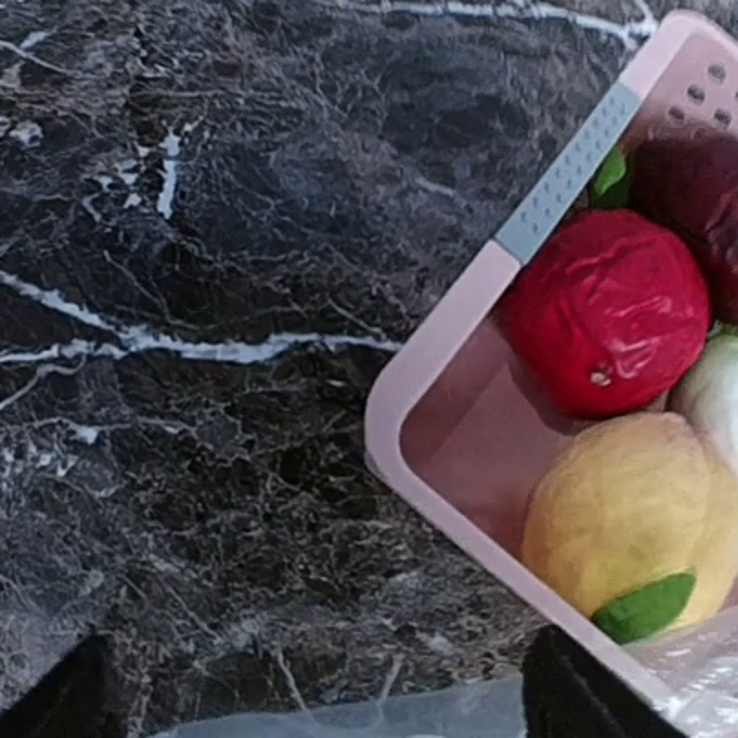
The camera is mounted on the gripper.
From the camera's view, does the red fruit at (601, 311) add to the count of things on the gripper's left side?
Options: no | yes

no

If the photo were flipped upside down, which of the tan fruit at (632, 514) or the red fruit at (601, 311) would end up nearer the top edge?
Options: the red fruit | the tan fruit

the tan fruit

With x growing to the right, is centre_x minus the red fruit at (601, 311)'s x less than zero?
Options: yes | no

yes

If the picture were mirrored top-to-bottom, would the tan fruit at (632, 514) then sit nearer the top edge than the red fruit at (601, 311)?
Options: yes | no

yes

